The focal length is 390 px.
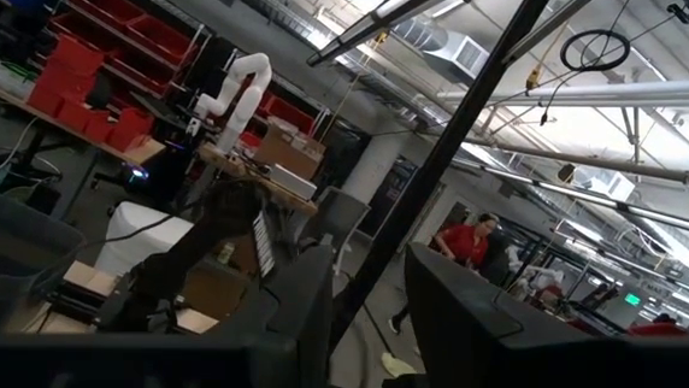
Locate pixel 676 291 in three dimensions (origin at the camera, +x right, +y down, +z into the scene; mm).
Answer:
(3991, 1167, 4697)

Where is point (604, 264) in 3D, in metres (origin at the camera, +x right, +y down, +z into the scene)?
(3.311, 0.900, 4.977)

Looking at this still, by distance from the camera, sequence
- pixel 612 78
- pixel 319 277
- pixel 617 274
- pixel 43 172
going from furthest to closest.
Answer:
pixel 617 274
pixel 612 78
pixel 43 172
pixel 319 277

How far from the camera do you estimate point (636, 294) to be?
4.801 meters

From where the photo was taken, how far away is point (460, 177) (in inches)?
214.80

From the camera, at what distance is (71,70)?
1995 mm

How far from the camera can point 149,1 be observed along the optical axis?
14.772 feet

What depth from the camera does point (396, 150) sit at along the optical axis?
5426mm

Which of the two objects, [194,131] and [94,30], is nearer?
[194,131]

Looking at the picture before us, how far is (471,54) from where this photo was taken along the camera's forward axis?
430.5 cm

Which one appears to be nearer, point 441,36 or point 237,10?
point 441,36

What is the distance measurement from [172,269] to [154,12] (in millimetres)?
4909

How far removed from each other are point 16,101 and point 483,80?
85.20 inches

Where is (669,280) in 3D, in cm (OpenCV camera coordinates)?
(392.8, 104.3, 472.4)

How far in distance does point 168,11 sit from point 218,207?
4972 millimetres

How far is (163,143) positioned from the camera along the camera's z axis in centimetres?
311.4

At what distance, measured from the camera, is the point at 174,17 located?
4612 mm

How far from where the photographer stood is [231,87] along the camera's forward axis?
7.704ft

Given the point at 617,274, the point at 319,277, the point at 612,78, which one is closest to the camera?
the point at 319,277

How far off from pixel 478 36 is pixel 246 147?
285.4 centimetres

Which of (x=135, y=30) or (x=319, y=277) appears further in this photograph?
(x=135, y=30)

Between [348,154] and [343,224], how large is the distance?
1.992 meters

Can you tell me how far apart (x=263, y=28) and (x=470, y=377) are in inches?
218.73
